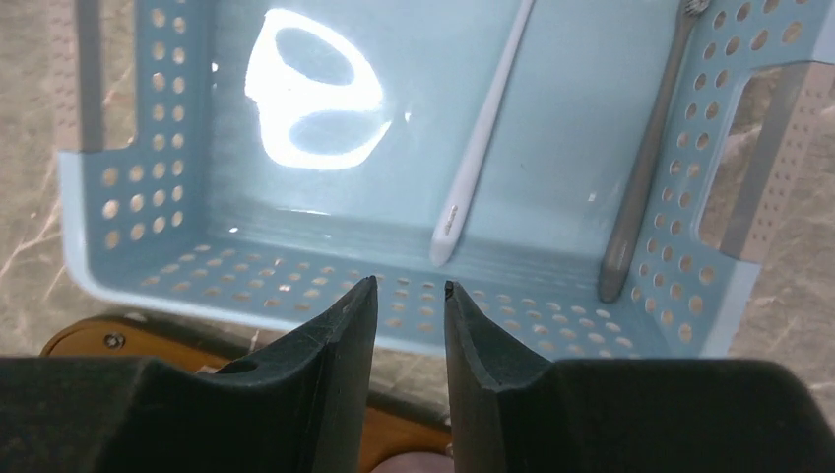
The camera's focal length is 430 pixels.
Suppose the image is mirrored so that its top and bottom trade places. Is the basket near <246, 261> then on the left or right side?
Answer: left
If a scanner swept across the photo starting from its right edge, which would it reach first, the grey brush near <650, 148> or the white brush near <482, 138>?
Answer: the grey brush
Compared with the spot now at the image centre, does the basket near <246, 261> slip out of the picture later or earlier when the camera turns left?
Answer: later
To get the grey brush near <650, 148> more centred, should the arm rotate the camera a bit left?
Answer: no
